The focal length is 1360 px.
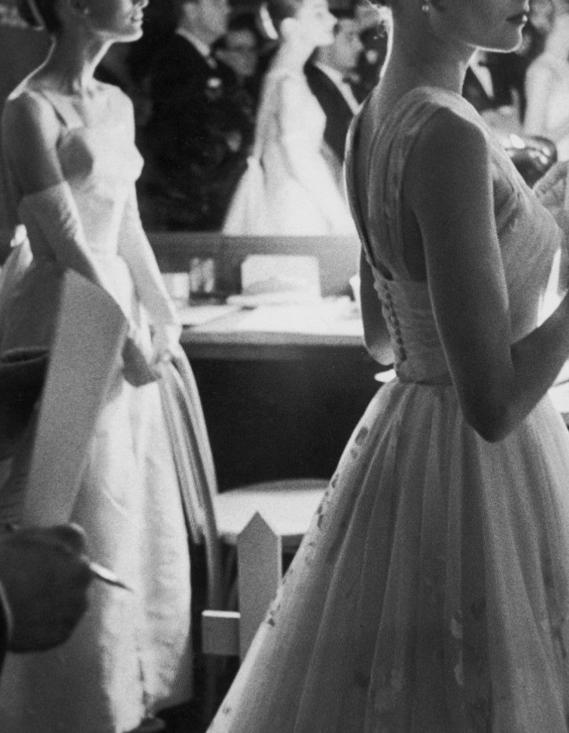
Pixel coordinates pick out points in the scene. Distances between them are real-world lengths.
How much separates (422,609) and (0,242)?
1588 mm

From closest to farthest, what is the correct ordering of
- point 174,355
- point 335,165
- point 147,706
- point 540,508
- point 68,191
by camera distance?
point 540,508 < point 68,191 < point 147,706 < point 174,355 < point 335,165

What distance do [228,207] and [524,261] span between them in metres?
1.46

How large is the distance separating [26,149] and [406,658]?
24.4 inches

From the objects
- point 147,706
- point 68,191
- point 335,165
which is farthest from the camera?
point 335,165

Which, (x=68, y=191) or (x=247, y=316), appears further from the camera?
(x=247, y=316)

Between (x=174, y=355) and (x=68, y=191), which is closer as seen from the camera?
(x=68, y=191)

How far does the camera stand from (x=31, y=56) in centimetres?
247

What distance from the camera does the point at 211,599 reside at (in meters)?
2.02

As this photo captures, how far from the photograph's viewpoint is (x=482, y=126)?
108 centimetres

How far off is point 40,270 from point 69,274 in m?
0.37

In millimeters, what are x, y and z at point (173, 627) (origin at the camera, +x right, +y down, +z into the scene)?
(-161, 379, 1975)

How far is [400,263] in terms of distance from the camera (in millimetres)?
1145

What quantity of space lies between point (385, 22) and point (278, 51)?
0.74 feet

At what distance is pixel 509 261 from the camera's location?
3.72 feet

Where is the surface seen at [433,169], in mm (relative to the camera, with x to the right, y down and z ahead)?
(116, -154, 1059)

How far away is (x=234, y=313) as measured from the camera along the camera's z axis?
7.92 feet

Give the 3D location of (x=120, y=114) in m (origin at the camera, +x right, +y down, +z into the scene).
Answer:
(-0.27, -0.42, 2.27)

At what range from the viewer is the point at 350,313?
7.82 ft

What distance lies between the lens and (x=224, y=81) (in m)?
2.53

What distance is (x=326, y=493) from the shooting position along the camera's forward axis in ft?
4.18

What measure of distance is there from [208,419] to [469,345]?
4.50 feet
